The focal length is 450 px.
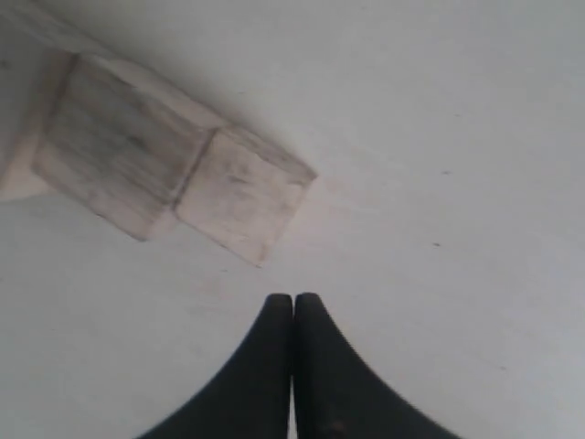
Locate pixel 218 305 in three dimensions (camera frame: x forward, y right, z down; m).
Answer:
(0.216, -0.035, 0.050)

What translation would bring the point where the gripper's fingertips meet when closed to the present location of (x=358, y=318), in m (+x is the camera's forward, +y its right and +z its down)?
(0.086, 0.029, 0.020)

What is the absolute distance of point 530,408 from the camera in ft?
0.67

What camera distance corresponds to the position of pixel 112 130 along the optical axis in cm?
15.1

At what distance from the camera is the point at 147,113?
5.86 inches

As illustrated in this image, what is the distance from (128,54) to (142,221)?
8.5 centimetres

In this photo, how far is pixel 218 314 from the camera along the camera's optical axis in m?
0.22

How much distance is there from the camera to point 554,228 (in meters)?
0.19

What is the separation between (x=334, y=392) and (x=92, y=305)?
0.624 ft

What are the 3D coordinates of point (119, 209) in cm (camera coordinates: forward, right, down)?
(15.6, -5.9, 0.3)

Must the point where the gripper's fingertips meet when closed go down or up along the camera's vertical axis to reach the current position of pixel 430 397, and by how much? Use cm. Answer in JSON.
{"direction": "down", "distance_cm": 5.6}

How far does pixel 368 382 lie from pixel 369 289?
0.13 metres

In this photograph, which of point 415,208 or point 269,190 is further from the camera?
point 415,208

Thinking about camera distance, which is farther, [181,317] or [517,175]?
[181,317]

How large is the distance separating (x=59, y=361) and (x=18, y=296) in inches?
1.59

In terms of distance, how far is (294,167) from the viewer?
0.586 ft

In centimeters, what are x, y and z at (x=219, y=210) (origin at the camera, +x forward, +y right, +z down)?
(15.8, -2.5, 0.3)

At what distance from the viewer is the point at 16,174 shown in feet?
0.51

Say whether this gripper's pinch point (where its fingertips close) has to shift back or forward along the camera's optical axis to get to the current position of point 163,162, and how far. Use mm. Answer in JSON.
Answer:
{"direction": "forward", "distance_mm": 33}

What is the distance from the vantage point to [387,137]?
188 millimetres

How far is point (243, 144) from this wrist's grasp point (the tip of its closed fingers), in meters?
0.07

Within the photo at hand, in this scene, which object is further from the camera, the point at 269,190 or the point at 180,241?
the point at 180,241

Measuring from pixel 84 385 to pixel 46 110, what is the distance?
6.35 inches

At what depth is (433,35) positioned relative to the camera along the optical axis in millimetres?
178

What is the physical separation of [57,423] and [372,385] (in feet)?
0.80
